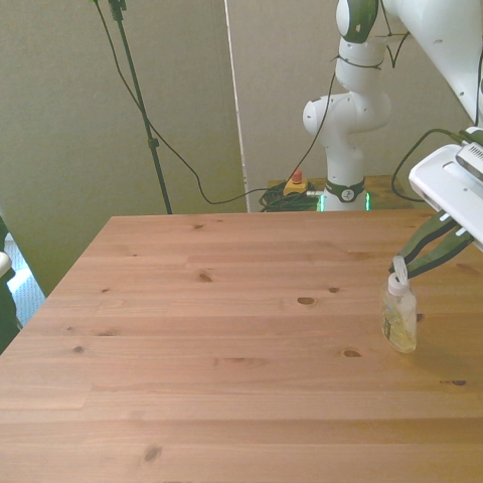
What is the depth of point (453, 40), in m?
0.623
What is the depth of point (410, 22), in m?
0.651
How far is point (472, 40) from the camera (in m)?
0.625
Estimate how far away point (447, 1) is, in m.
0.595
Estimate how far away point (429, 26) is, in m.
0.619
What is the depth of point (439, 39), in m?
0.625
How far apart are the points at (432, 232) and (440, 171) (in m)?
0.088
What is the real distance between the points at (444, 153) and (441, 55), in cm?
22.3
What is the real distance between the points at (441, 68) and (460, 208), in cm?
30.9
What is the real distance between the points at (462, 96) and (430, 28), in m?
0.119
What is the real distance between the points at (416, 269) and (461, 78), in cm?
36.2
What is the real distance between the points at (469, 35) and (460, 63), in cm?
4.1
